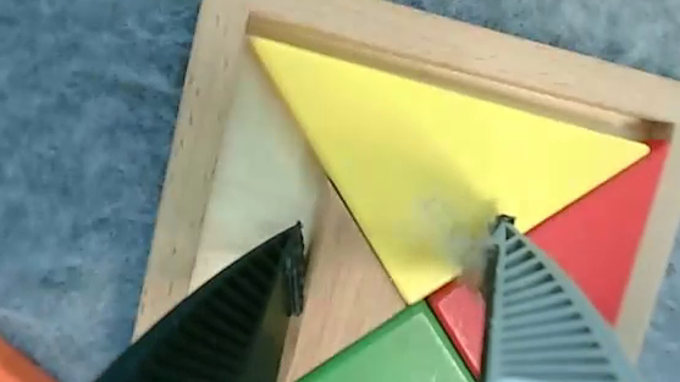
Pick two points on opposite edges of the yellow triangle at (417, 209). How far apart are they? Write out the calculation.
Real size ≈ 4.5 cm
Opposite edges: (396, 284), (451, 90)
Size in pixels = √((451 − 396)² + (284 − 90)²) = 202 px
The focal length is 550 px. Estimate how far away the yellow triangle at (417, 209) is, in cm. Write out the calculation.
Depth = focal length × real size / size in pixels = 550 × 4.5 / 202 = 12.3 cm
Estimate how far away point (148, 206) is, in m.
0.12
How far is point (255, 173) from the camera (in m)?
0.12
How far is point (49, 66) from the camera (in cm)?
11.5
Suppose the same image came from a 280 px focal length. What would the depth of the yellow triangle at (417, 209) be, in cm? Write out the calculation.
Depth = focal length × real size / size in pixels = 280 × 4.5 / 202 = 6.2 cm
